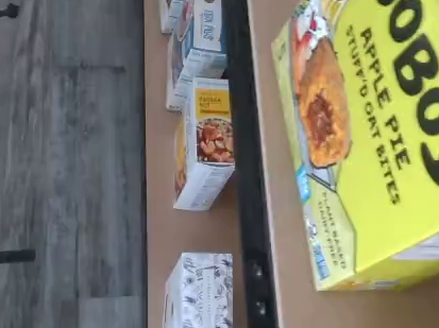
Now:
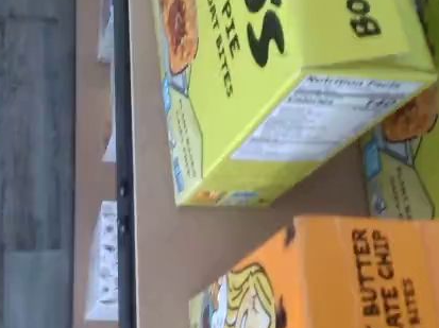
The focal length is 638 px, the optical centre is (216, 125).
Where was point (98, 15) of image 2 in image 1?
[166, 64]
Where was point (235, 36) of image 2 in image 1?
[403, 151]
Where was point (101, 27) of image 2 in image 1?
[171, 76]
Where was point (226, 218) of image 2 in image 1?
[364, 302]
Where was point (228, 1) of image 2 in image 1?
[393, 117]
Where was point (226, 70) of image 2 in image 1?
[391, 179]
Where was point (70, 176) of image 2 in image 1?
[140, 222]
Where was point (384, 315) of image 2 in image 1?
out of view
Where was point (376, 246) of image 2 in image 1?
out of view
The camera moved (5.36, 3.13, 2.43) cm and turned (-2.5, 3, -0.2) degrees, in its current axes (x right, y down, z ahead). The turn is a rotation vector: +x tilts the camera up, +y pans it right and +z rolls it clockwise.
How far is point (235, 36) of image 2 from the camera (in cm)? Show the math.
In image 1: (403, 151)
Lens distortion: small
Without the rotation = (403, 151) rotated by (2.5, -3, 0.2) degrees = (367, 124)
Shift in x = 367 - 235 = 132 px
Pixels from centre = 367 - 216 = 151 px
Depth = (focal length × move right - pixels from centre × move ahead) / shift = (638 × 5.36 - 151 × 2.43) / 132 = (3419.68 - 366.93) / 132 = 3052.75 / 132 = 23.1 cm
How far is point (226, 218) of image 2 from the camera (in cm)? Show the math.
In image 1: (364, 302)
Lens distortion: small
Without the rotation = (364, 302) rotated by (2.5, -3, 0.2) degrees = (327, 271)
Shift in x = 327 - 226 = 101 px
Pixels from centre = 327 - 216 = 111 px
Depth = (focal length × move right - pixels from centre × move ahead) / shift = (638 × 5.36 - 111 × 2.43) / 101 = (3419.68 - 269.73) / 101 = 3149.95 / 101 = 31.2 cm
